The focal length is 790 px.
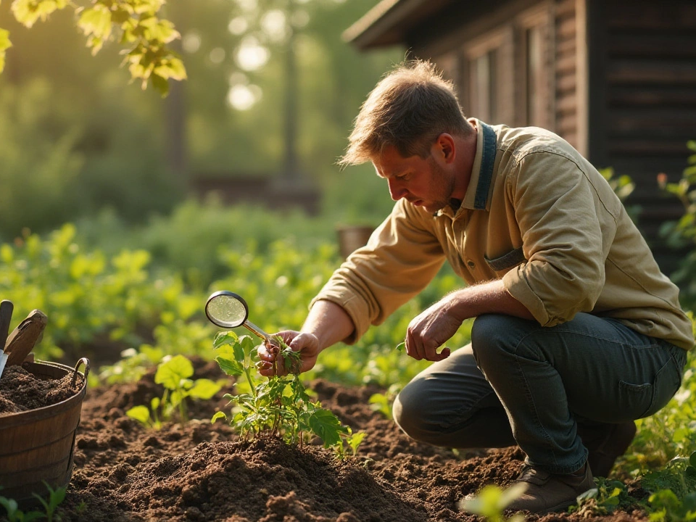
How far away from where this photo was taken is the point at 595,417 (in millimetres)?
2817

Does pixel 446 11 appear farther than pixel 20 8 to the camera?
Yes

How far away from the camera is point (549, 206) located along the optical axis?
8.44 feet

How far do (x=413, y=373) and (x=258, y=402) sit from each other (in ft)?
6.10

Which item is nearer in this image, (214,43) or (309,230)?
(309,230)

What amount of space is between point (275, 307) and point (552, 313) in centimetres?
380

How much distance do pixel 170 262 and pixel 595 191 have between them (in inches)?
421

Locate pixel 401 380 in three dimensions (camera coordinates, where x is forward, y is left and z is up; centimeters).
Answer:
(433, -29, -65)

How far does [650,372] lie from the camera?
2785 millimetres

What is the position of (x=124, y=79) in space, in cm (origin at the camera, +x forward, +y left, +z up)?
(3108, 876, 711)

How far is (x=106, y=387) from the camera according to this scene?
464 centimetres

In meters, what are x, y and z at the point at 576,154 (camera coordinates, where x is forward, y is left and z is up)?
(2.77, -0.80, 0.38)

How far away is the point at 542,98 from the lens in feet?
24.9

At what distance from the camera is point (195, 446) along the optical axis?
3038mm

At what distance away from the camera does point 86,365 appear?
8.45ft

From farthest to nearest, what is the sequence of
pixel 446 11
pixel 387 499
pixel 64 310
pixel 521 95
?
pixel 446 11 → pixel 521 95 → pixel 64 310 → pixel 387 499

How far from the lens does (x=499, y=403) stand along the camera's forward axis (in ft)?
10.2

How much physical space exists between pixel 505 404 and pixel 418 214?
90cm

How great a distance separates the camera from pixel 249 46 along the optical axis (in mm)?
38211

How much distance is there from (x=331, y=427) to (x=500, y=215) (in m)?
0.96

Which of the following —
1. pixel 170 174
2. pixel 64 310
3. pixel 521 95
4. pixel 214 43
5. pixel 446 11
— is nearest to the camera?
pixel 64 310

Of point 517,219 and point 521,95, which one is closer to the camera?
point 517,219

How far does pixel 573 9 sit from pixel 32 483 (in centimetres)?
599
